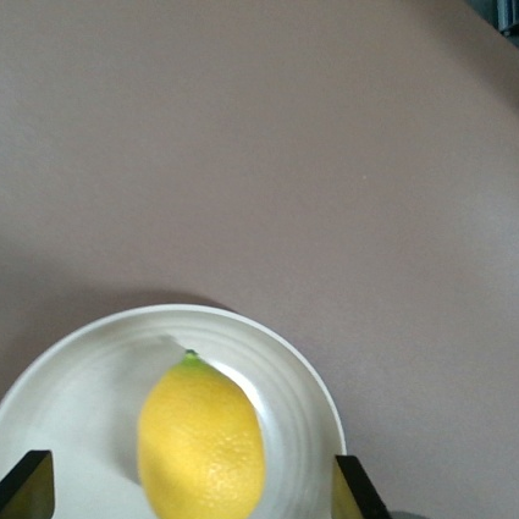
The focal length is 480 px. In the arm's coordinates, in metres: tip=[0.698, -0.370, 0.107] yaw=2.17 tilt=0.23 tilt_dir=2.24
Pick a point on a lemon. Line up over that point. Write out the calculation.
Lemon: at (202, 450)
Where the gripper would land: (175, 427)
Gap right in the image ≈ 0.011 m
Gap up in the image ≈ -0.009 m
Image right, in the arm's axes = (cos(yaw), sin(yaw)) = (cos(2.17), sin(2.17)) = (-0.564, 0.826)
Image up, in the arm's axes = (-sin(yaw), cos(yaw)) = (-0.826, -0.564)
Move = gap right · image right + gap up · image up = 0.011 · (-0.564, 0.826) + (-0.009) · (-0.826, -0.564) = (0.001, 0.014) m
Target = tip + move = (0.698, -0.370) + (0.001, 0.014) = (0.699, -0.356) m
Distance to move = √(0.001² + 0.014²) = 0.014 m
Lined up already (within 0.02 m)? 0.014 < 0.02, so yes
